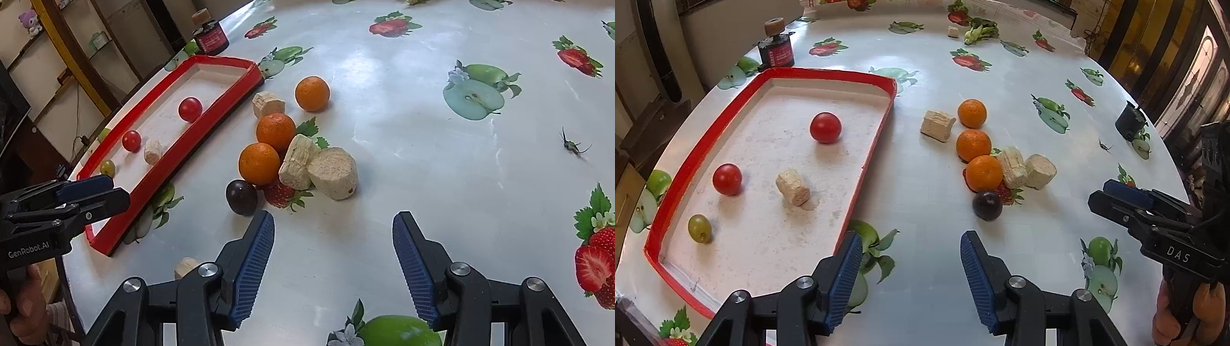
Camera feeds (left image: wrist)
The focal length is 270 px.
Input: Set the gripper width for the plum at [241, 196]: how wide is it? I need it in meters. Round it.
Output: 0.03 meters, roughly.
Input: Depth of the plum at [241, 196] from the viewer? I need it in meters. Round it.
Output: 0.20 meters.
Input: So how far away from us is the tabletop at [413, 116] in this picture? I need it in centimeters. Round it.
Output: Maybe 23 centimeters.
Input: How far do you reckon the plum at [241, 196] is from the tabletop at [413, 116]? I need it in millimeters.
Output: approx 160 millimeters
